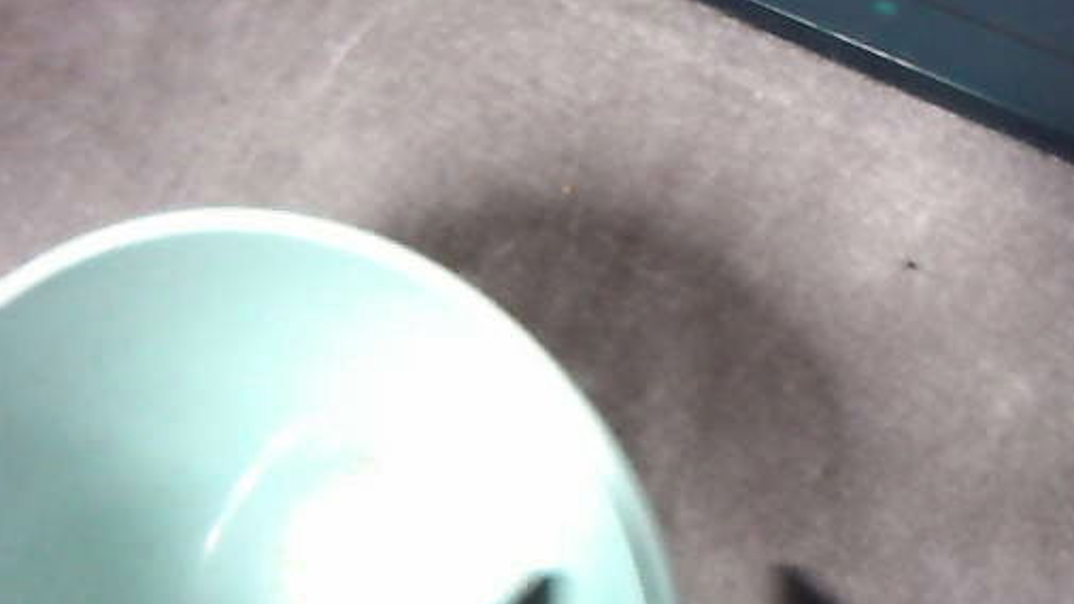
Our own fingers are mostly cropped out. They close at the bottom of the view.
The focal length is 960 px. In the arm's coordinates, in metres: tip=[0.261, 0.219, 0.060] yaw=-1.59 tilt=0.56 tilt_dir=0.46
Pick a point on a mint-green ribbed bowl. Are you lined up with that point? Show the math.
Mint-green ribbed bowl: pixel (179, 502)
Where the gripper would land: (671, 599)
Error right in the image ≈ -0.090 m
Error up in the image ≈ 0.011 m
Image right, in the arm's axes = (cos(yaw), sin(yaw)) = (cos(-1.59), sin(-1.59)) = (-0.019, -1.000)
Image up, in the arm's axes = (-sin(yaw), cos(yaw)) = (1.000, -0.019)
Move = error right · image right + error up · image up = -0.090 · (-0.019, -1.000) + 0.011 · (1.000, -0.019) = (0.013, 0.090) m
Goal = tip + move = (0.261, 0.219) + (0.013, 0.090) = (0.274, 0.309) m
Distance to move = √(0.013² + 0.090²) = 0.091 m
Lined up (within 0.02 m)? 0.091 ≥ 0.02, so no
